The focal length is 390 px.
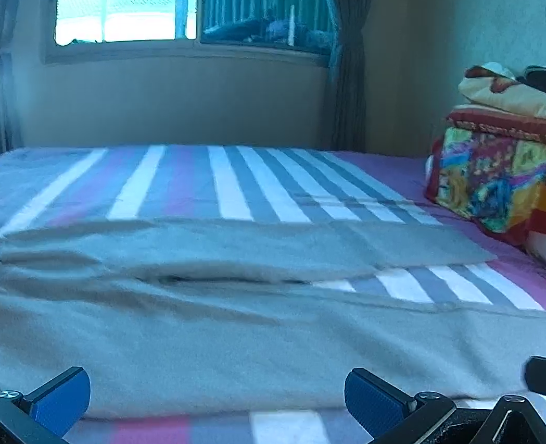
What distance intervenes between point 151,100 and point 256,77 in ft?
1.830

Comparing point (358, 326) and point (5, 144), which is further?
point (5, 144)

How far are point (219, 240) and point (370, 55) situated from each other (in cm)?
188.1

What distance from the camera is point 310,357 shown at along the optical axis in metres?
0.345

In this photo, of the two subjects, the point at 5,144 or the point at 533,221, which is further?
the point at 5,144

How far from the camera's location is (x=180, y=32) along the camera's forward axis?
1949 mm

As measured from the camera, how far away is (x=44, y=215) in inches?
24.21

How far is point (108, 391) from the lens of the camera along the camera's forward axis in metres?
0.260

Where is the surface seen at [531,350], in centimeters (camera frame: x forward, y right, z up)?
(38.5, 32.7, -14.0)

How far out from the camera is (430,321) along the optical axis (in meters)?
0.427

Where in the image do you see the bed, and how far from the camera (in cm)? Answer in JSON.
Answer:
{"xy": [261, 178], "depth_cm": 94.4}

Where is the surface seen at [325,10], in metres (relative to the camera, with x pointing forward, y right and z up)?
(2.026, 0.335, 1.240)

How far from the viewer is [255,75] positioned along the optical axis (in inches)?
77.52

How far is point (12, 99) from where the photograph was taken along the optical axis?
156.7 centimetres

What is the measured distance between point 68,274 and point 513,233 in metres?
0.832

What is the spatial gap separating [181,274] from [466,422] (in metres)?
0.393

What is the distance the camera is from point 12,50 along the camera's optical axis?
1.507 metres
